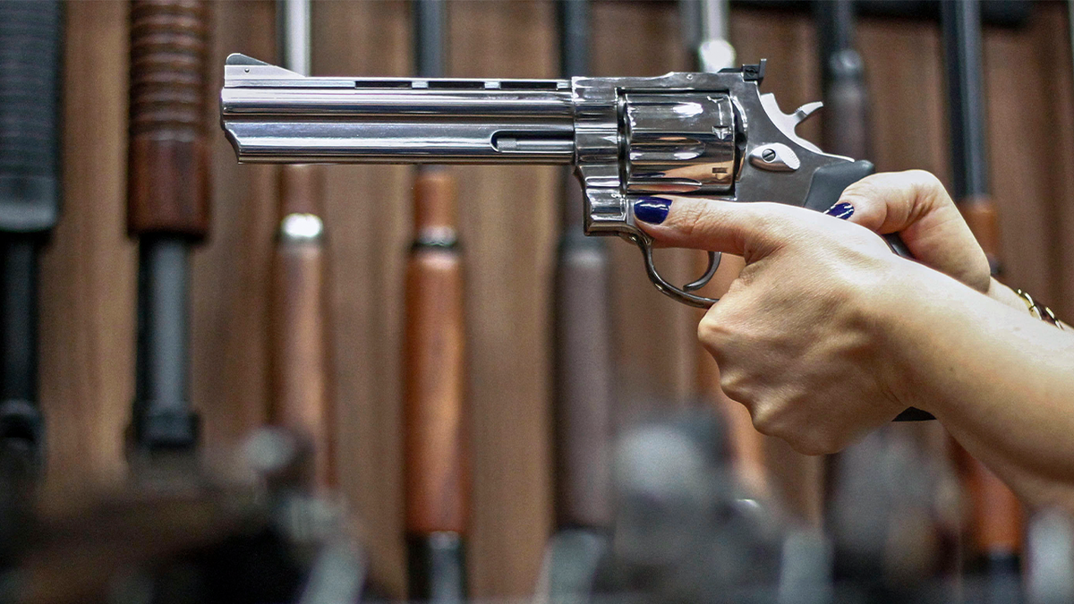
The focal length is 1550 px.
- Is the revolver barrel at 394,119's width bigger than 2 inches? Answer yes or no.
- no
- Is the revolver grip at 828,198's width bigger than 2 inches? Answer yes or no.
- no
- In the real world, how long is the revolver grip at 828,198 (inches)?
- 4.1 inches
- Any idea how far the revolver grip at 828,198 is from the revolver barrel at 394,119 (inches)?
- 6.6 inches
